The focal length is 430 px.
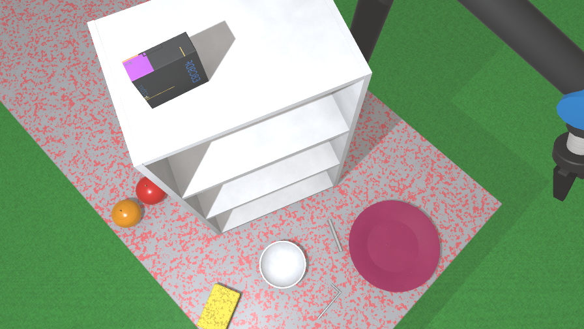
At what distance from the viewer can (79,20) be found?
1.26 m

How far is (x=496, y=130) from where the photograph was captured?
79.49 inches

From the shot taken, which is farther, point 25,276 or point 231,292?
point 25,276

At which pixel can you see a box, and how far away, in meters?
(166, 70), 0.491 meters

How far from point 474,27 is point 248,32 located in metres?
1.96

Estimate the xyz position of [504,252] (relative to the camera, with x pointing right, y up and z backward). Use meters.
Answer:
(0.908, -0.375, -1.852)

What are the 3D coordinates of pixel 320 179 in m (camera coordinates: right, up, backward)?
(0.071, -0.037, -1.089)

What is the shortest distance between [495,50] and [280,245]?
1.70 meters

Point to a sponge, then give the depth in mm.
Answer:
[219,308], 985 mm

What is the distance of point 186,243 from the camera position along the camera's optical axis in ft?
3.46

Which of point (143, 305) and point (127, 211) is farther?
point (143, 305)

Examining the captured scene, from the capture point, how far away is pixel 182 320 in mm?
1793

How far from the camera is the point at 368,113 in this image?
1151 millimetres

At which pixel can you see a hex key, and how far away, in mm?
(332, 301), 1005 mm

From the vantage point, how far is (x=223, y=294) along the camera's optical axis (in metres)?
0.99

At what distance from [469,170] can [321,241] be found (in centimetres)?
118.3

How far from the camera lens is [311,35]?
57.2 cm

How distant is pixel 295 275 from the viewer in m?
1.02

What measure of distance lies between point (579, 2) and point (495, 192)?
1150 mm
